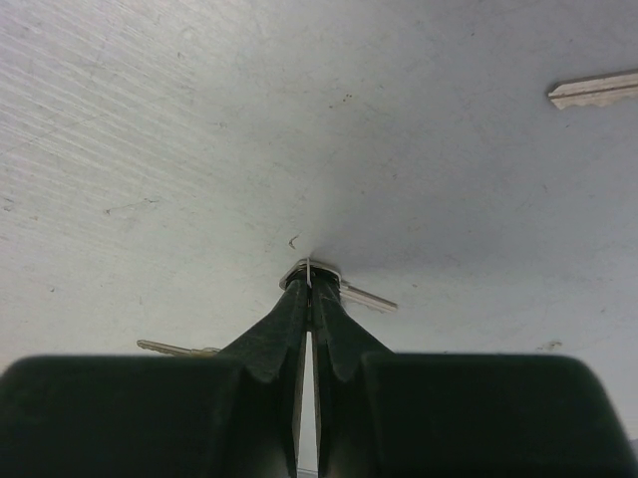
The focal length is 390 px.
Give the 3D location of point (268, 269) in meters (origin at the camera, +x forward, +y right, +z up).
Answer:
(0.158, -0.019, -0.013)

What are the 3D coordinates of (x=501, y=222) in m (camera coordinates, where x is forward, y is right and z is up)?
(0.133, 0.063, 0.005)

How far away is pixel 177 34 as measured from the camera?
0.298ft

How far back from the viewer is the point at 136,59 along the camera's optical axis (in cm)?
9.6

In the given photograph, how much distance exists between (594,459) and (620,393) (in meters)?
0.28

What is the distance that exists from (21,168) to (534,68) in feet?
0.49

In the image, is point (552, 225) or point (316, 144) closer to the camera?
point (316, 144)

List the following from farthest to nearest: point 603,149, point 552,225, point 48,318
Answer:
1. point 48,318
2. point 552,225
3. point 603,149

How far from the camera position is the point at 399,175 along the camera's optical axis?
120 millimetres

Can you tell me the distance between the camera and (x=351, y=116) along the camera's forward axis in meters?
0.10

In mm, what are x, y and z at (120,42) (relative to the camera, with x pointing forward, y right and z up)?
(93, -47, 47)

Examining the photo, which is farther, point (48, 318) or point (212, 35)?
point (48, 318)

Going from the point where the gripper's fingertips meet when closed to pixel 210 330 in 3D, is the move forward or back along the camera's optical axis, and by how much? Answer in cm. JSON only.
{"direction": "forward", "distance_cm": 4.8}

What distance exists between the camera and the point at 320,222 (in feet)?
0.45

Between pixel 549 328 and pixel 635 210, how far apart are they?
0.08 meters

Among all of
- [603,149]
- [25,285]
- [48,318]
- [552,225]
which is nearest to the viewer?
[603,149]

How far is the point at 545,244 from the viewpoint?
14.1 cm

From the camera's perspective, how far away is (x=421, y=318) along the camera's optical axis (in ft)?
0.60

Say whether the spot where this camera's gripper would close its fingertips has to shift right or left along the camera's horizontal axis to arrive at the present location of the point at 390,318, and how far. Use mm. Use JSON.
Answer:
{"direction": "right", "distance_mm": 37}

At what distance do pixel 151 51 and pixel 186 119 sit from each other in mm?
19

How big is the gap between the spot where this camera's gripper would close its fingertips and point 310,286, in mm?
4

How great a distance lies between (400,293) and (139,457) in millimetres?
147

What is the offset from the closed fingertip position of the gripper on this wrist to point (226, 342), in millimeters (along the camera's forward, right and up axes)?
(58, -45, -37)

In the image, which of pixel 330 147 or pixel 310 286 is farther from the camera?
pixel 310 286

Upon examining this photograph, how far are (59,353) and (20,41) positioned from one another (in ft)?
0.63

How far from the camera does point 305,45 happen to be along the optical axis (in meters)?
0.09

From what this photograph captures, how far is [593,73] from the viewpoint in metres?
0.09
